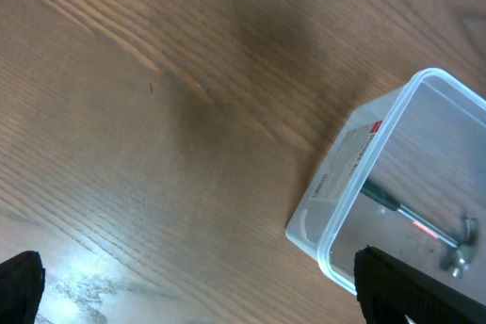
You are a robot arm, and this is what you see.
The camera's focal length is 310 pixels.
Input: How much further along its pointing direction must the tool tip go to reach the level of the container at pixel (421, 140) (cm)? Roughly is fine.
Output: Roughly 25 cm ahead of the tips.
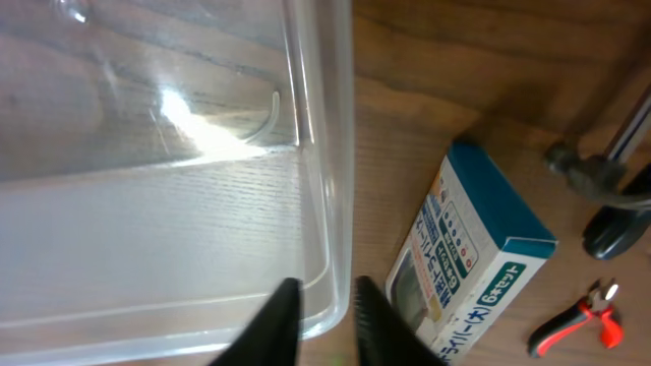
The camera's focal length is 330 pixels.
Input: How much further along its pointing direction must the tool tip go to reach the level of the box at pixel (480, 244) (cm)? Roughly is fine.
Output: Roughly 4 cm ahead of the tips.
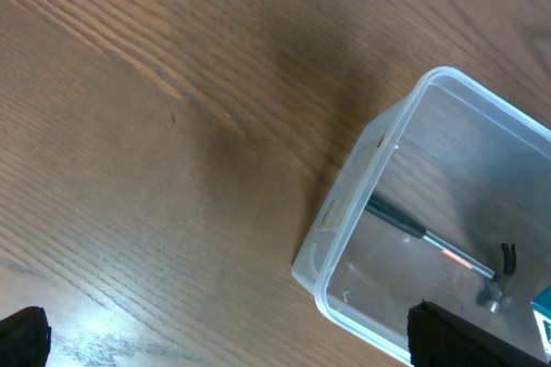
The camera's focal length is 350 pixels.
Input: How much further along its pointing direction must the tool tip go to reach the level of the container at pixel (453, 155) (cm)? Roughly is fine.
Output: Roughly 25 cm ahead of the tips.
